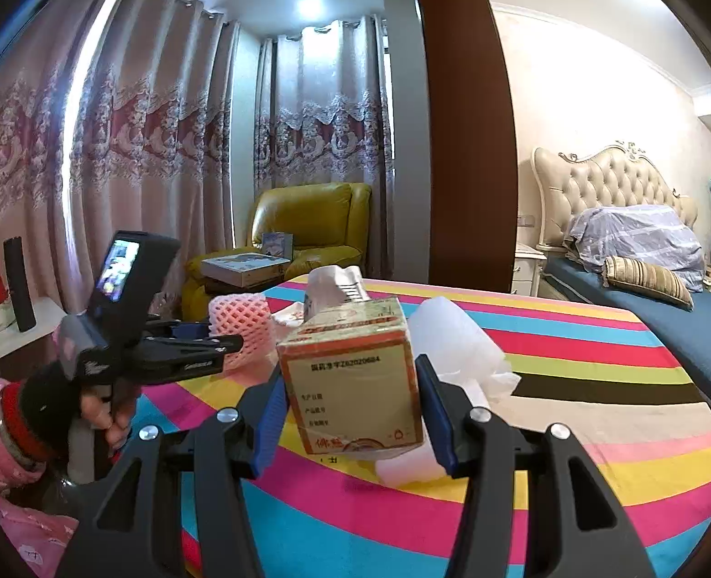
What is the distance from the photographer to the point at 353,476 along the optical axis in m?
0.167

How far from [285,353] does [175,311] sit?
165.9 cm

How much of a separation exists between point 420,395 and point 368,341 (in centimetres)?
2.9

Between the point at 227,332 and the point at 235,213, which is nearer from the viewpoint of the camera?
the point at 227,332

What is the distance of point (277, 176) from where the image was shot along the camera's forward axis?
199.0 cm

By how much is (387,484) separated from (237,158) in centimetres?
205.3

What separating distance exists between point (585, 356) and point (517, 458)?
32.9 centimetres

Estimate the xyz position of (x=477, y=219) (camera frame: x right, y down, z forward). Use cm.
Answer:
(35.2, -20.3, 74.7)

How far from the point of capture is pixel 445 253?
0.801 metres

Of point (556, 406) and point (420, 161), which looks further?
point (420, 161)

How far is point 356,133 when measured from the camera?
172.8 cm

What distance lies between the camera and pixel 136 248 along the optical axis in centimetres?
14.0

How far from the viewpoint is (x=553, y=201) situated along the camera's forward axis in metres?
1.488

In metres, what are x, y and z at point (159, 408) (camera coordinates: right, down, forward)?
(-0.204, 0.123, 0.221)

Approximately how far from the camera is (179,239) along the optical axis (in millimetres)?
1403

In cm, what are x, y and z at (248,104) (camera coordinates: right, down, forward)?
(-80.4, -139.8, 168.4)

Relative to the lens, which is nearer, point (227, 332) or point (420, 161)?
point (227, 332)

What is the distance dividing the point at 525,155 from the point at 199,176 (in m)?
2.136

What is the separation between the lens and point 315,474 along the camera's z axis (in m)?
0.169

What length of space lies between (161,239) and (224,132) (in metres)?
1.775

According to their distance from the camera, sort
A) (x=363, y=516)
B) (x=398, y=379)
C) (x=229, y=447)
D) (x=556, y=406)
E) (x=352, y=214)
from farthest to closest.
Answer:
(x=352, y=214), (x=556, y=406), (x=363, y=516), (x=398, y=379), (x=229, y=447)

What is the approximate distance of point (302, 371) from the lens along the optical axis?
0.320 ft

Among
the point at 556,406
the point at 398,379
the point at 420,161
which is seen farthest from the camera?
the point at 420,161
